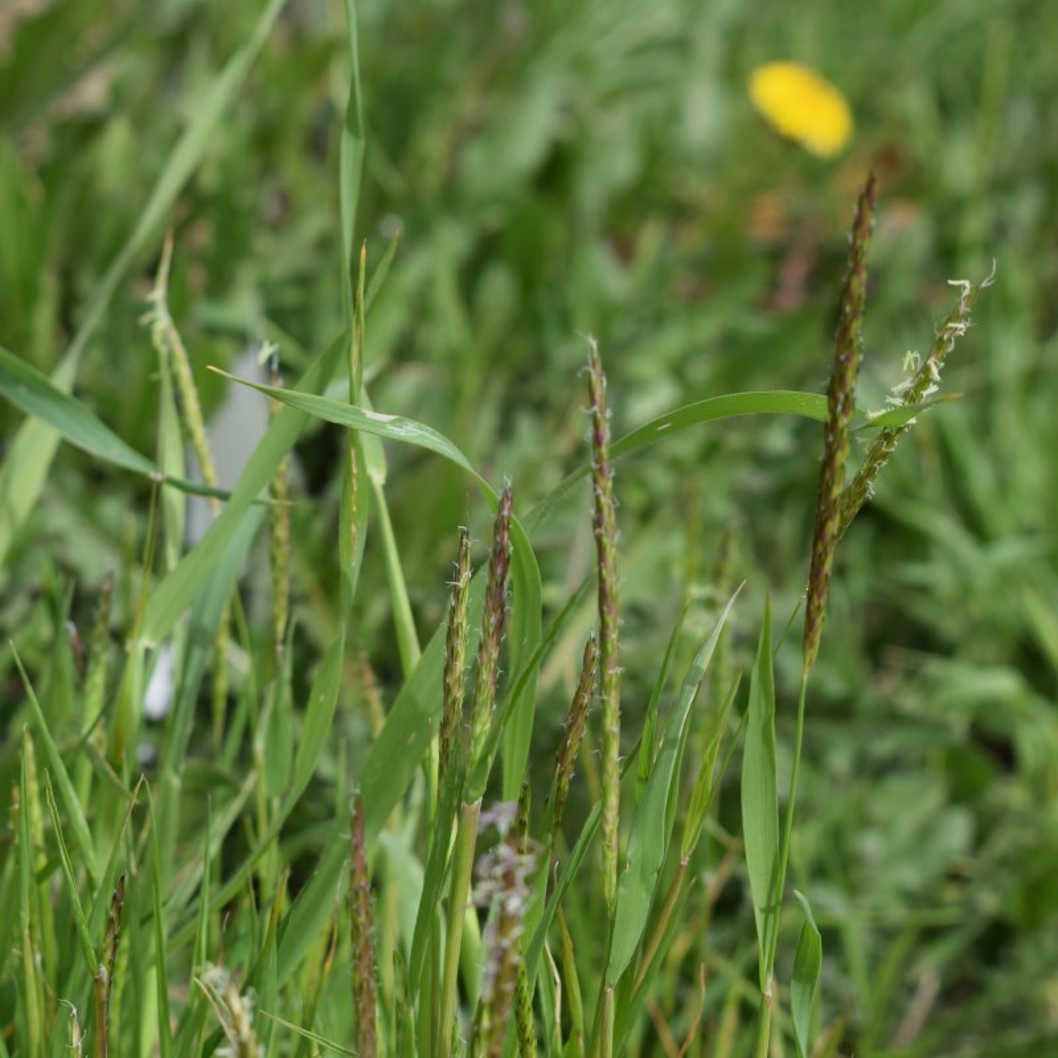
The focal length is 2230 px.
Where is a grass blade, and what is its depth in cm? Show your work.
Position in the image: (761, 799)
Opposite edges: (766, 603), (766, 995)
Size in pixels = 995 − 603 = 392 px
True size ≈ 6.2 cm
Distance = focal length × true size / size in pixels = 2230 × 6.2 / 392 = 35.3 cm
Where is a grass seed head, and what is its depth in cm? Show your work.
Position in the image: (836, 423)
Opposite edges: (808, 669), (872, 173)
Size in pixels = √((872 − 808)² + (669 − 173)²) = 500 px
True size ≈ 7.0 cm
Distance = focal length × true size / size in pixels = 2230 × 7.0 / 500 = 31.2 cm
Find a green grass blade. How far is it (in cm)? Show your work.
Position in the image: (653, 820)
Opposite edges: (610, 983), (737, 590)
Size in pixels = √((737 − 610)² + (983 − 590)²) = 413 px
True size ≈ 6.5 cm
Distance = focal length × true size / size in pixels = 2230 × 6.5 / 413 = 35.1 cm
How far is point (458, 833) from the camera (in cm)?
33.5
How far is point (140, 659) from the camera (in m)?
0.400
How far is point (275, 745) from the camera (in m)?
0.397
